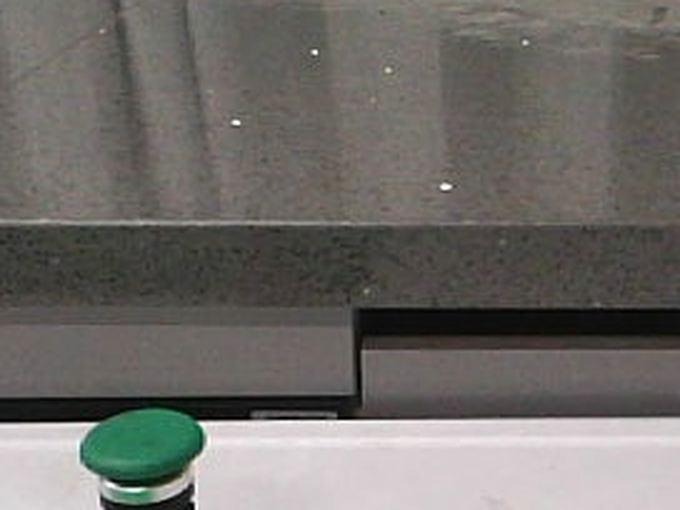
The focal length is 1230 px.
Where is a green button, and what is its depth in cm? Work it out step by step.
Pixel: (146, 443)
Opposite edges: (81, 445), (203, 445)
Span in the image = 203 - 81 = 122 px
Actual span ≈ 3.8 cm
Distance from the camera = focal length * actual span / span in the image = 1230 * 3.8 / 122 = 38.3 cm
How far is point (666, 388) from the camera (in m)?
0.572
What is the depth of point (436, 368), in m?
0.567
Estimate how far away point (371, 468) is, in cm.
52.9
